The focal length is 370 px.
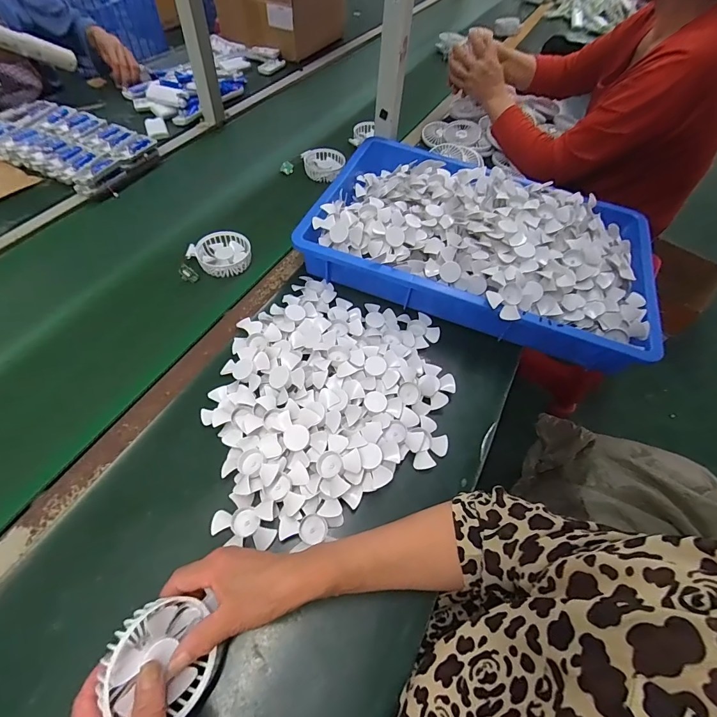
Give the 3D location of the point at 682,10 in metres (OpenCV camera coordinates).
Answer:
(0.569, -0.612, 0.658)

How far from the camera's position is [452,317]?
609 mm

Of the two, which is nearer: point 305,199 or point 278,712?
point 278,712

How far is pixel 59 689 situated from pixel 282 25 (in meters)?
1.43

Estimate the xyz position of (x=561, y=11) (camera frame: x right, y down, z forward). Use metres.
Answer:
(0.811, -1.386, 1.496)

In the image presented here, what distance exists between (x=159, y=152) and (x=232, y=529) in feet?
2.61

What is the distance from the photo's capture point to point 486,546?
35.6cm

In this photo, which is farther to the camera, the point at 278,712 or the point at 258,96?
the point at 258,96

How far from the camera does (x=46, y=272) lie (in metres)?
0.67

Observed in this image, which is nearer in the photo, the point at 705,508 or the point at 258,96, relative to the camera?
the point at 705,508

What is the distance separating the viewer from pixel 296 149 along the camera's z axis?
0.86 metres

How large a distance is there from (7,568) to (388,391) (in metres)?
0.46

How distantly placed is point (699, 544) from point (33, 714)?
0.53 metres

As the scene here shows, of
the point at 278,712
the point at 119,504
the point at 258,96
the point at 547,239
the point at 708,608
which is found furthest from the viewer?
the point at 258,96

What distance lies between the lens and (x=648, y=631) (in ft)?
0.64

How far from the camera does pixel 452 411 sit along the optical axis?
1.755 ft

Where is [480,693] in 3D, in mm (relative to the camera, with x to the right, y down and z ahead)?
(80, 219, 245)

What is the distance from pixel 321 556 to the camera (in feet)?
1.15

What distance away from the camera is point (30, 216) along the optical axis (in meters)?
0.68

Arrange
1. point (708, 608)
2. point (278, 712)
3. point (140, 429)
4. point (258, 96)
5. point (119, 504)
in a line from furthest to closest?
point (258, 96) > point (140, 429) > point (119, 504) > point (278, 712) > point (708, 608)

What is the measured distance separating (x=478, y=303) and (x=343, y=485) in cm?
31.5

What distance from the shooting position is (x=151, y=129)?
861 mm

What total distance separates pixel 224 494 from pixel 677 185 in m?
1.08
